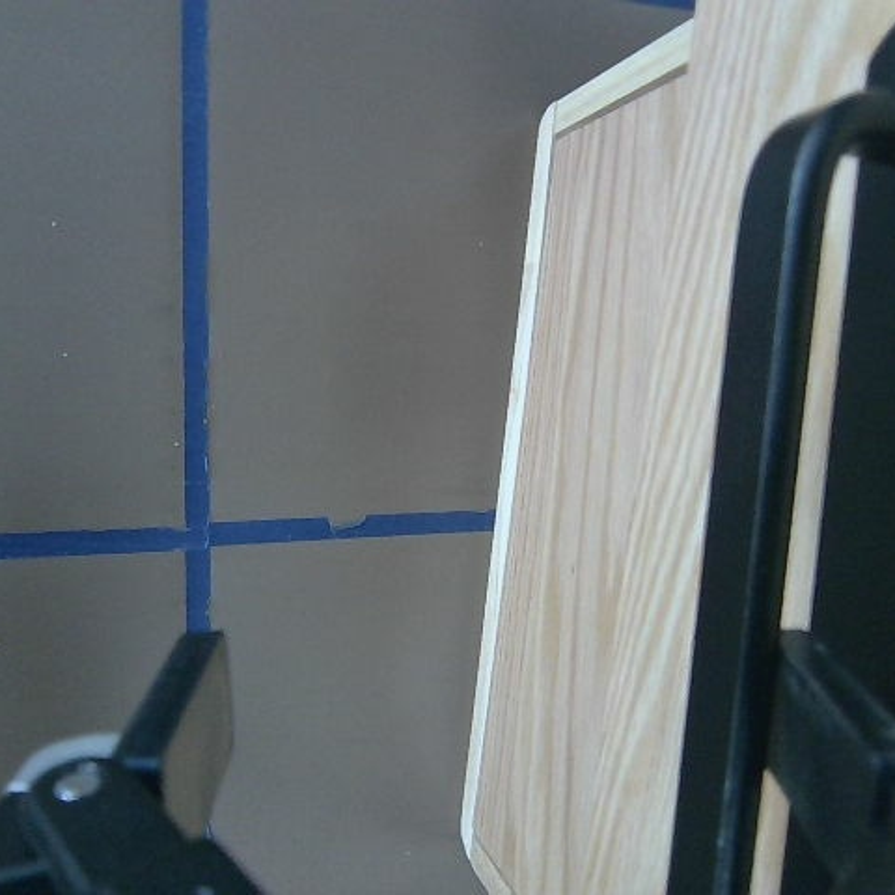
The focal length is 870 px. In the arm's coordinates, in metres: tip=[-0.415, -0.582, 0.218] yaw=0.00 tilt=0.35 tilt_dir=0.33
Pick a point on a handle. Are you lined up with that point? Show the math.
Handle: pixel (757, 523)
Going straight down, the gripper lands at: (296, 492)
Error right in the picture ~ 0.029 m
Error up in the picture ~ 0.029 m, after correcting for the viewing angle (in raw pixels, the point is below the landing spot)
Picture right, in the arm's axes = (cos(yaw), sin(yaw)) = (cos(0.00), sin(0.00)) = (1.000, 0.000)
Picture up, in the arm's axes = (-sin(yaw), cos(yaw)) = (0.000, 1.000)
Move = error right * picture right + error up * picture up = 0.029 * (1.000, 0.000) + 0.029 * (0.000, 1.000) = (0.029, 0.029) m
New position = tip + move = (-0.415, -0.582) + (0.029, 0.029) = (-0.386, -0.553) m
Distance to move = sqrt(0.029**2 + 0.029**2) = 0.041 m
Lined up (within 0.02 m)? 0.041 >= 0.02, so no
